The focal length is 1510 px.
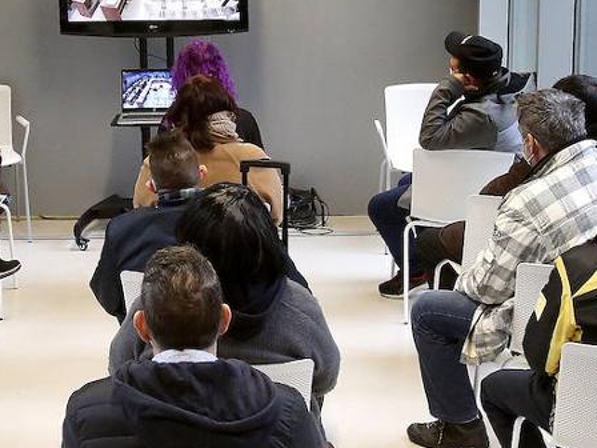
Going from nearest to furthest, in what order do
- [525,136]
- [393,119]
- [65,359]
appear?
[525,136]
[65,359]
[393,119]

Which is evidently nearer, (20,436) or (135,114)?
(20,436)

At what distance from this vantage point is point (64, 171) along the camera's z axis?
9577mm

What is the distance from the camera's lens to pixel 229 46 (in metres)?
9.49

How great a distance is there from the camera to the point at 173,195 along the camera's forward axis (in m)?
4.82

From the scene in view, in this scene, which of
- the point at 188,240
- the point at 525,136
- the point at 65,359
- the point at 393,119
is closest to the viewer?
the point at 188,240

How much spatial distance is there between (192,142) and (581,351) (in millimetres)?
2449

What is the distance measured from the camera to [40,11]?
9.36 m

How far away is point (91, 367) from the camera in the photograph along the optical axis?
20.8 ft

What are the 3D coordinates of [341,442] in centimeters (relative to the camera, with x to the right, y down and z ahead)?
(15, 79, 550)

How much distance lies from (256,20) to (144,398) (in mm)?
6668

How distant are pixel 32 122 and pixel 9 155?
1.24 m

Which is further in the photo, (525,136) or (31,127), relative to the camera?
(31,127)

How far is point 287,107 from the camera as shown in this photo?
9531 mm

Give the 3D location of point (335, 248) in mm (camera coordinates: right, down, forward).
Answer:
(205, 142, 8699)

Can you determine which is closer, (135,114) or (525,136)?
(525,136)

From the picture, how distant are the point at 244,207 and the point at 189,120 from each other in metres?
2.24

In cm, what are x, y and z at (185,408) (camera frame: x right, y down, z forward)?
(-22, 37, 297)

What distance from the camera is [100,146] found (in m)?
9.54

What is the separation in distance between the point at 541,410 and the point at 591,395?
414mm

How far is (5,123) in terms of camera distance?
888cm

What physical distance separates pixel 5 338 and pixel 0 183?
5.09 feet

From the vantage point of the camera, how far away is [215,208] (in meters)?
3.80
